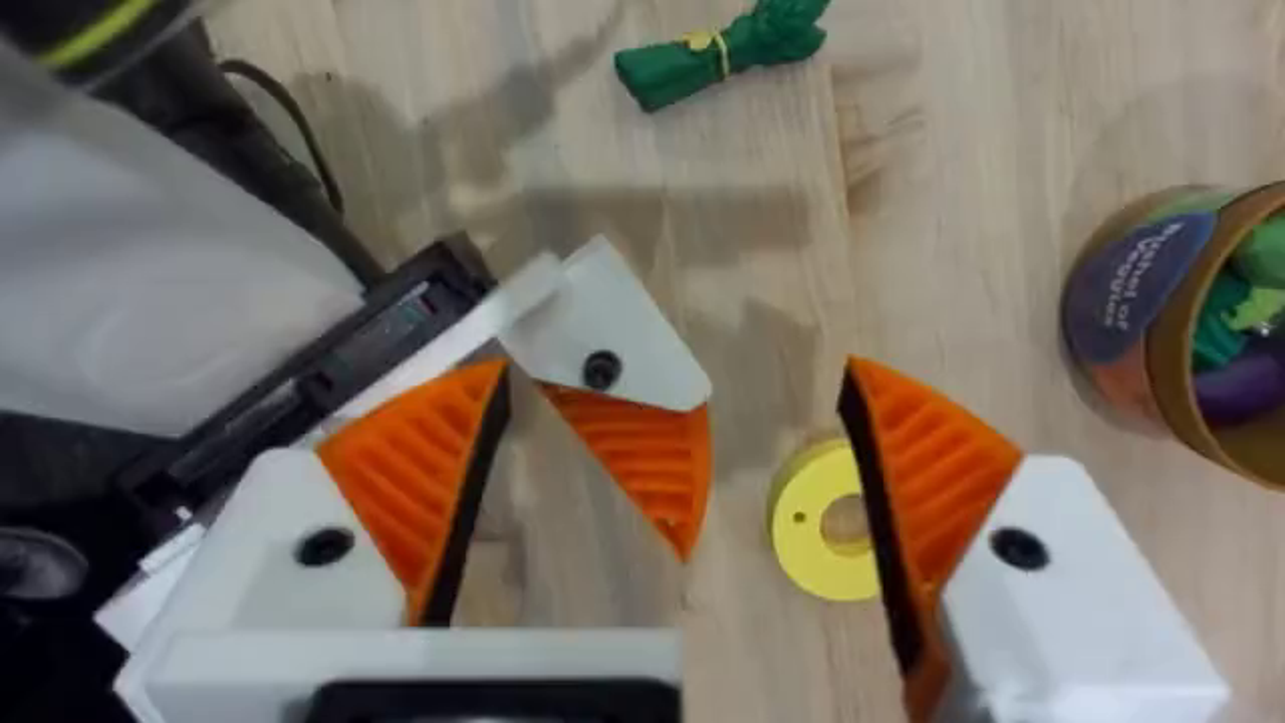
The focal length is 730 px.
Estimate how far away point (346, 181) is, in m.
0.356
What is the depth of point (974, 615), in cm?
10.6
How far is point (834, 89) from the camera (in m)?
0.366
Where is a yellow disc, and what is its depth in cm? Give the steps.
Pixel: (828, 569)
Endpoints: (804, 449), (831, 600)
Size in pixels = sqrt((831 - 804)**2 + (600 - 449)**2) = 153 px
Physical size ~ 8.5 cm
Depth = focal length * physical size / size in pixels = 730 * 8.5 / 153 = 40.6 cm
